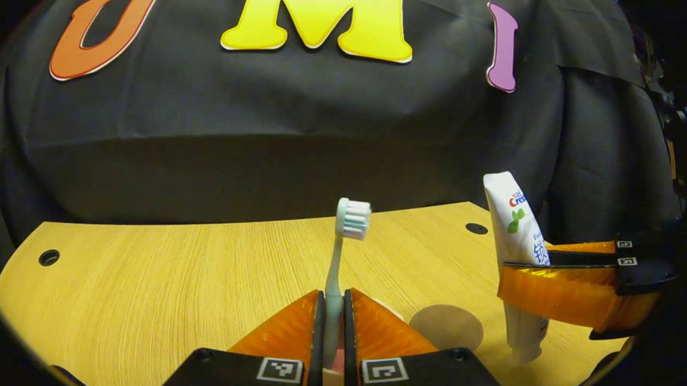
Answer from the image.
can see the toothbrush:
yes
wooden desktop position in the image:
<155, 281>
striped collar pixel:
striped collar not found
